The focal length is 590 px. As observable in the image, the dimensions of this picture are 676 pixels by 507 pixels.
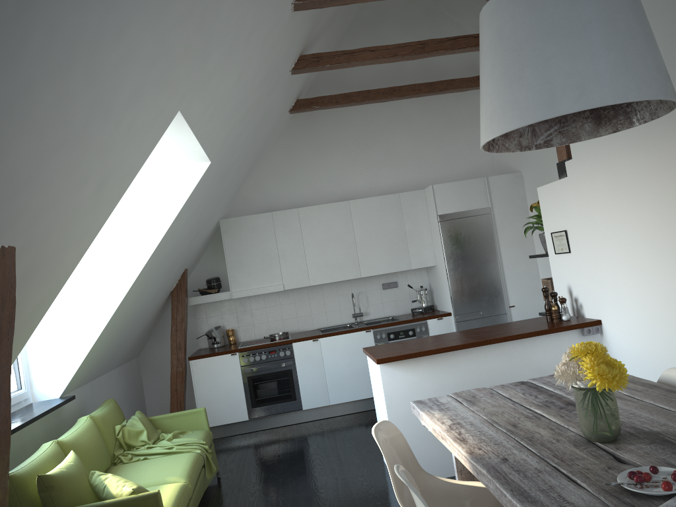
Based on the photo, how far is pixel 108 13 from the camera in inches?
78.5

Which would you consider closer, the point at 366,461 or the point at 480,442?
the point at 480,442

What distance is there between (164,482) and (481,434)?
7.17 feet

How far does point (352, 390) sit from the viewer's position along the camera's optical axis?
21.0 ft

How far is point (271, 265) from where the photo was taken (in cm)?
667

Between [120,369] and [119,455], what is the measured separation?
6.50 ft

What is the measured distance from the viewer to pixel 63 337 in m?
4.50

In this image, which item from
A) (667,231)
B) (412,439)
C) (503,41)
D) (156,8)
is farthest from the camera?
(412,439)

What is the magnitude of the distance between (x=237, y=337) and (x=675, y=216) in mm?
5014

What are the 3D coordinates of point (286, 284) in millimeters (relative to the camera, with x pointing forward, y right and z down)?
(6672, -583, 357)

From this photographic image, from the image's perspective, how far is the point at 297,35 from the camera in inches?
194

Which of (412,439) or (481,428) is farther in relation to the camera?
(412,439)

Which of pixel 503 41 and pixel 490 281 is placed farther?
pixel 490 281

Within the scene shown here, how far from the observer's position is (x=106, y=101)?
236 centimetres

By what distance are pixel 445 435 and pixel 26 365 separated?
3406mm

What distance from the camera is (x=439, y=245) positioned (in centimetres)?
658

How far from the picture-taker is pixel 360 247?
677 centimetres

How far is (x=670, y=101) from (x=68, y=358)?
4264 millimetres

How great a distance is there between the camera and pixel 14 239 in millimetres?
2308

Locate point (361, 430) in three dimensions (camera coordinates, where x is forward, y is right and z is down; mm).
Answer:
(5732, 229, 1729)

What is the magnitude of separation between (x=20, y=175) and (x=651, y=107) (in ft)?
7.72

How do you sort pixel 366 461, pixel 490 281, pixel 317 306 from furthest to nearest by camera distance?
pixel 317 306 → pixel 490 281 → pixel 366 461

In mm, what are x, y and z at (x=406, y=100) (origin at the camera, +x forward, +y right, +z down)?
(7378, 861, -1934)
